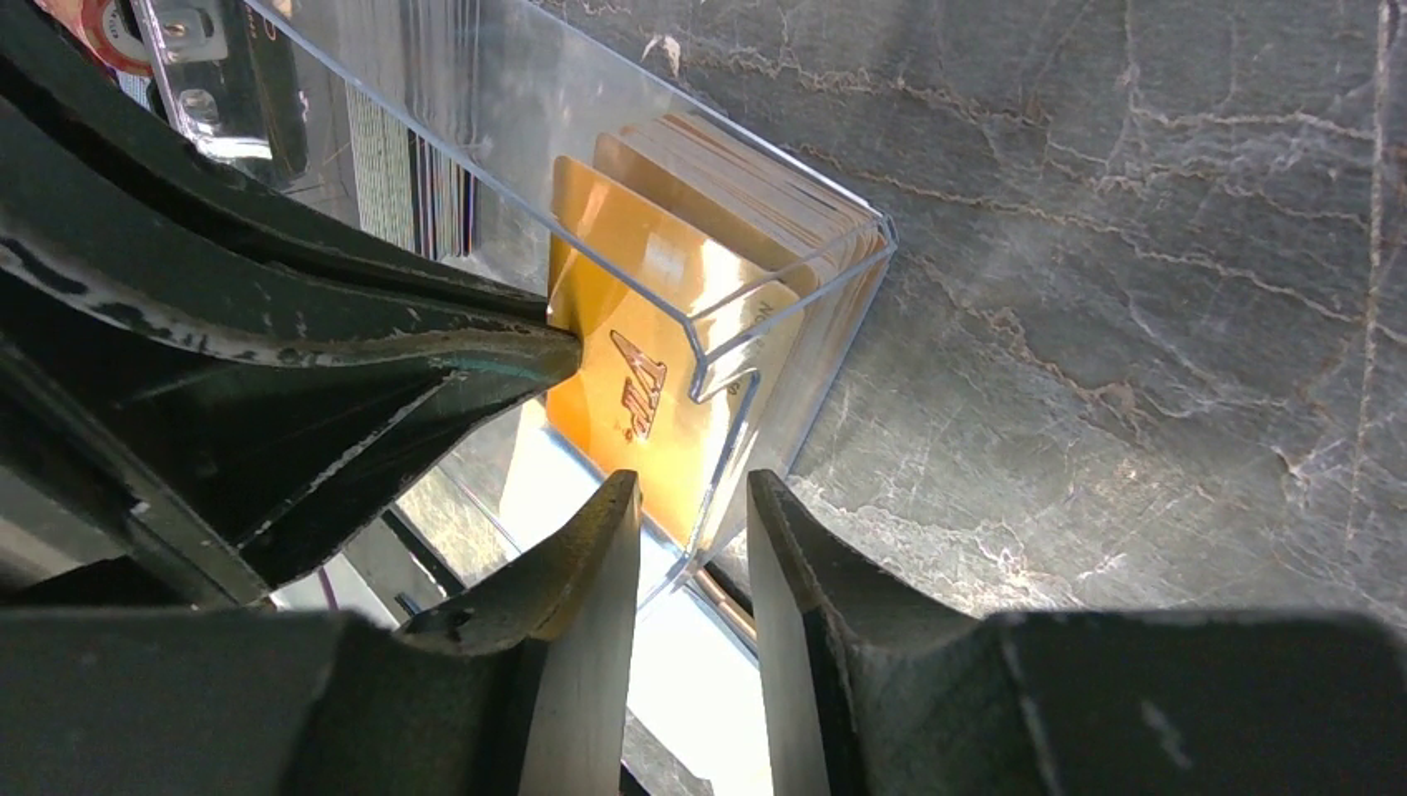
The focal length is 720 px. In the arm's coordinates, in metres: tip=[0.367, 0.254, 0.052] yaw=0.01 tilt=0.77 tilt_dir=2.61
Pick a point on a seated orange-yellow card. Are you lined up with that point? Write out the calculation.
Seated orange-yellow card: at (623, 410)
Going straight down, the gripper lands at: (715, 468)
Error right in the image ≈ -0.028 m
Error up in the image ≈ 0.004 m
Image right, in the arm's axes = (cos(yaw), sin(yaw)) = (cos(0.01), sin(0.01)) = (1.000, 0.010)
Image up, in the arm's axes = (-sin(yaw), cos(yaw)) = (-0.010, 1.000)
Move = error right × image right + error up × image up = -0.028 × (1.000, 0.010) + 0.004 × (-0.010, 1.000) = (-0.028, 0.004) m
New position = tip + move = (0.367, 0.254) + (-0.028, 0.004) = (0.339, 0.258) m
Distance to move = √((-0.028)² + 0.004²) = 0.028 m
Lined up (within 0.02 m)? 0.028 ≥ 0.02, so no
